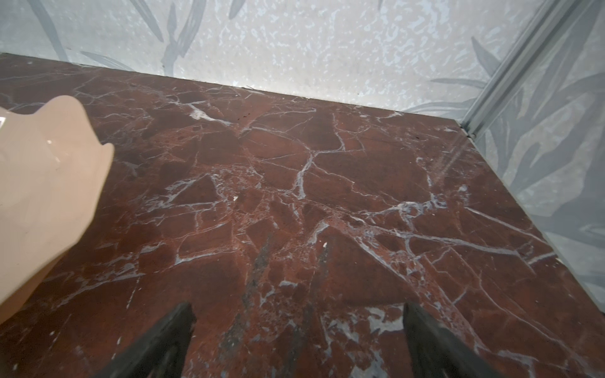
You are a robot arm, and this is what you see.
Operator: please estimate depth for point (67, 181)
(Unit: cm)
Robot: 18.3
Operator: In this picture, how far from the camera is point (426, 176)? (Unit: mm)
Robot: 282
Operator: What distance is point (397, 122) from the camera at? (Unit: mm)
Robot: 363
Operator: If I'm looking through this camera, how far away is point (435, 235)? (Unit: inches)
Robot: 8.7
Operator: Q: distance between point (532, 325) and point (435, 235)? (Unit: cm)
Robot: 9.0
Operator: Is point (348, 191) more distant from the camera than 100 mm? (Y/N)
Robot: Y.
